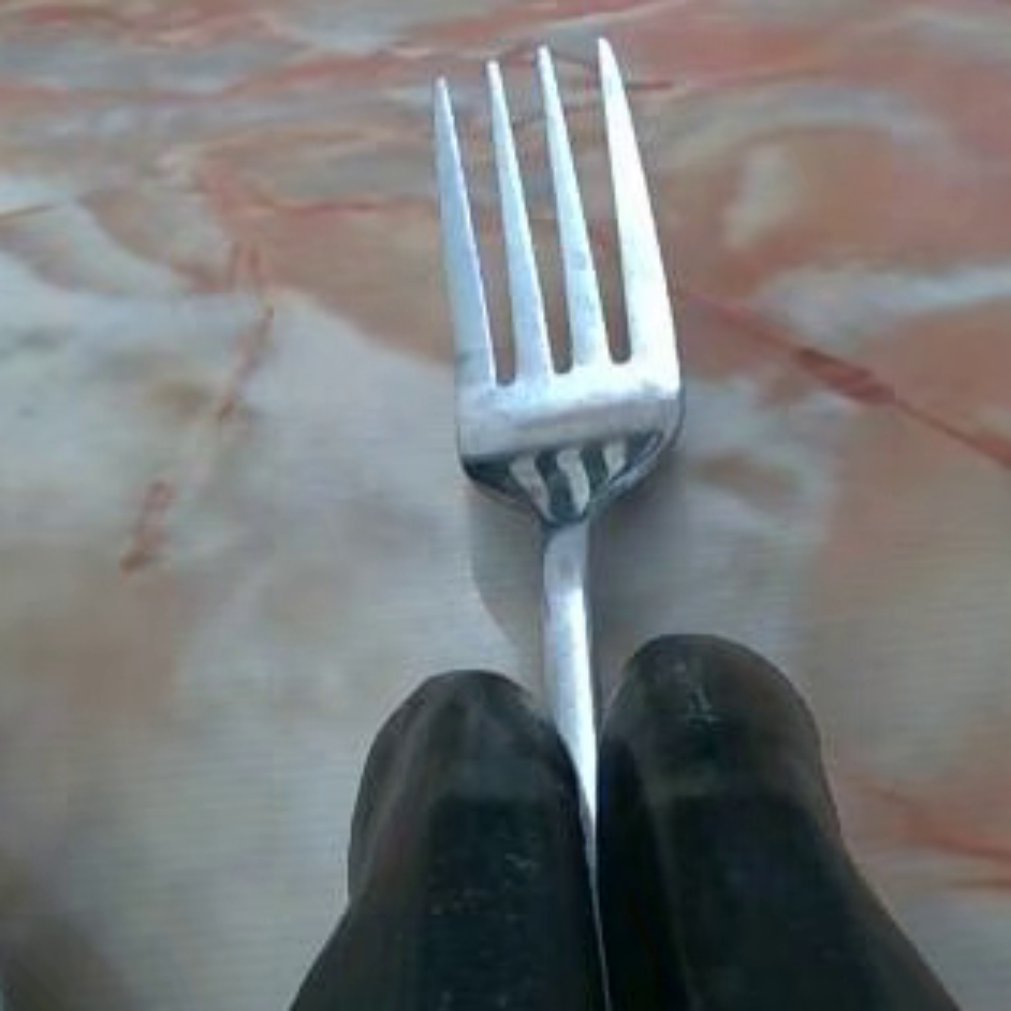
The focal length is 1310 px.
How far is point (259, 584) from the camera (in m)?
0.14
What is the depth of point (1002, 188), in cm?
17.1
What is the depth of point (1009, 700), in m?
0.12
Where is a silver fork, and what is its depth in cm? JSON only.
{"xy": [555, 439], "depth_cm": 13.9}
